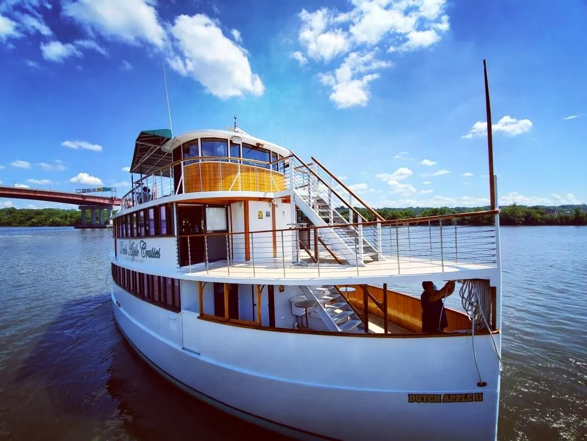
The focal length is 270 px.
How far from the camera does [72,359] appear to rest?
33.7 ft

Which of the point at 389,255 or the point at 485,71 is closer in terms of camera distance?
the point at 485,71

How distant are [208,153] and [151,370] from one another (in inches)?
286

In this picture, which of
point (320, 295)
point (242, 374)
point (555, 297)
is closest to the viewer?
point (242, 374)

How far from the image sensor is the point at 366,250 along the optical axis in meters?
7.84

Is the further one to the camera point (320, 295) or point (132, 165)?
point (132, 165)

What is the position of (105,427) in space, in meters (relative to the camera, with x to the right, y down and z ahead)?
(-4.71, 5.19, 6.84)

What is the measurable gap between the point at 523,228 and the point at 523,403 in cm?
7730

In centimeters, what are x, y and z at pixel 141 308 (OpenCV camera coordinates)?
(-484, 281, 871)

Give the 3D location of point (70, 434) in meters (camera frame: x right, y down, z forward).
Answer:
(-5.43, 5.19, 6.64)

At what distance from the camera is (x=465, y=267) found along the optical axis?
5.14 metres

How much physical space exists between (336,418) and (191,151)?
8.10m

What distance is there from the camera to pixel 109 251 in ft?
128

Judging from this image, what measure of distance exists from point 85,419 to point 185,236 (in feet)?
18.4

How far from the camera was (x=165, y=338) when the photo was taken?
298 inches

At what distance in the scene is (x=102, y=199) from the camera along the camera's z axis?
7325cm

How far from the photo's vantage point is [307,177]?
8859 millimetres

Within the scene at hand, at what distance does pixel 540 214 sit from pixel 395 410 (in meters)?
91.4

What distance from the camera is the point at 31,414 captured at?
7.31 metres

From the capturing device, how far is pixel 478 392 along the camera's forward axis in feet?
15.3

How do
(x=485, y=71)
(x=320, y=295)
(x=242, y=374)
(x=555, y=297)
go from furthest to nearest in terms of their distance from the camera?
(x=555, y=297) → (x=320, y=295) → (x=242, y=374) → (x=485, y=71)

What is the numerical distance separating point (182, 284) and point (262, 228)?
2841mm

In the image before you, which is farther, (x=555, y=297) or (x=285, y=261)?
(x=555, y=297)
